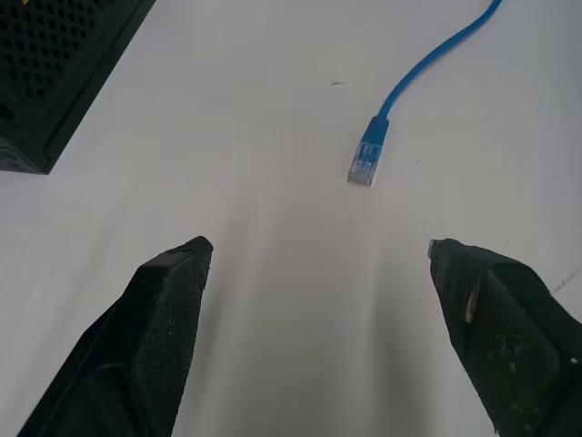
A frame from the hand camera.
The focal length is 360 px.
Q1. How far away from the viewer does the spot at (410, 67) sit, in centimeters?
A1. 21.0 cm

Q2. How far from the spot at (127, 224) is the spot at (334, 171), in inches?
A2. 4.1 in

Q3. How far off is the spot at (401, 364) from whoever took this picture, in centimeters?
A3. 13.4 cm

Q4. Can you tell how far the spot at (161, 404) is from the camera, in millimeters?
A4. 68 mm

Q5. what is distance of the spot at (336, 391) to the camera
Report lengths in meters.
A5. 0.132 m

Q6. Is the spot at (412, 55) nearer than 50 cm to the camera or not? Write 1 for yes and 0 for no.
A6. 1

